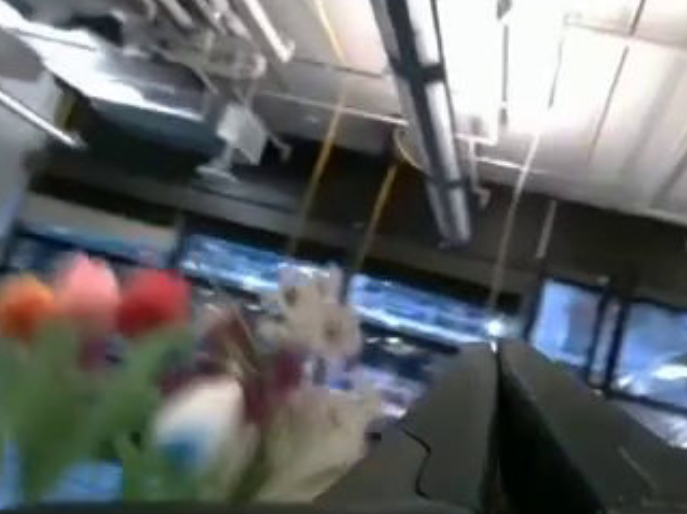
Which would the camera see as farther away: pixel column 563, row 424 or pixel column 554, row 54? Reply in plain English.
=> Looks like pixel column 554, row 54.
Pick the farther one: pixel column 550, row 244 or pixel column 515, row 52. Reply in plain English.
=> It's pixel column 550, row 244.
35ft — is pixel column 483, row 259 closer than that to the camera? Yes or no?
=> Yes.
